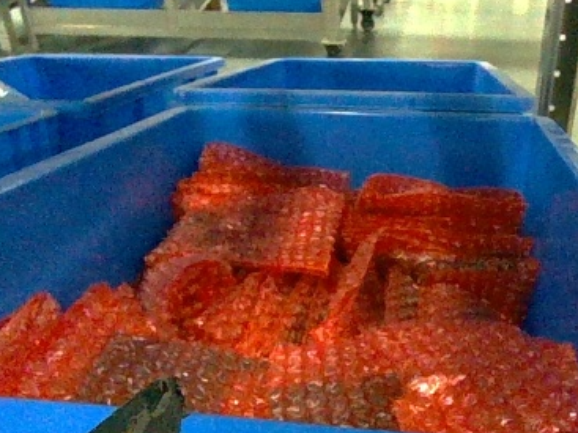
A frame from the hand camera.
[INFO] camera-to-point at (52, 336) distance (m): 0.312
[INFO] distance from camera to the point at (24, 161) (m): 0.573
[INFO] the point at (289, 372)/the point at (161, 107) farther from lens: point at (161, 107)
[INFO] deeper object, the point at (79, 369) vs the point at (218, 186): point at (218, 186)
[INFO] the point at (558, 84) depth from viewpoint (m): 0.797
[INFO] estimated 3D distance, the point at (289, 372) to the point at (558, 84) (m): 0.648
